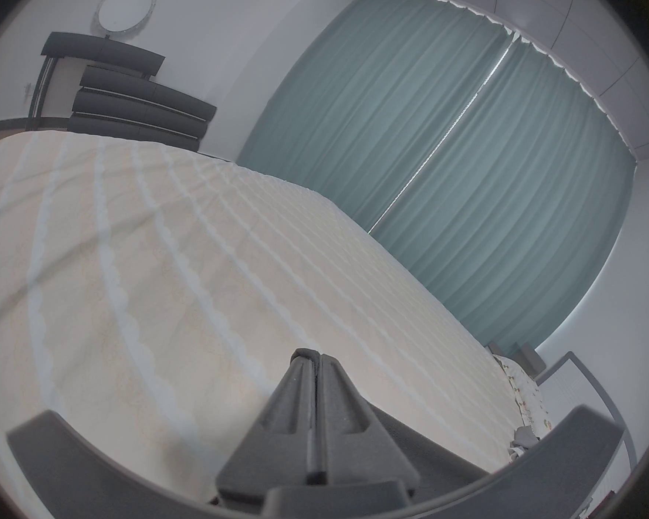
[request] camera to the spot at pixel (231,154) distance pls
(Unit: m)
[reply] Approximately 1.771 meters.
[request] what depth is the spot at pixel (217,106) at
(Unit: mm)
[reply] Its depth is about 1283 millimeters.
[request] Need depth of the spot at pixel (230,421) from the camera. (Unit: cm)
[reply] About 10.4 centimeters.
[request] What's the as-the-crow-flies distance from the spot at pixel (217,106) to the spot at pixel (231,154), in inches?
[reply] Roughly 21.6 inches in a straight line.
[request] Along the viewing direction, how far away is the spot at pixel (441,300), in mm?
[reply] About 1305 millimeters from the camera.
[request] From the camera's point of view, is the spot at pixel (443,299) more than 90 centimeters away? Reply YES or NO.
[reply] YES
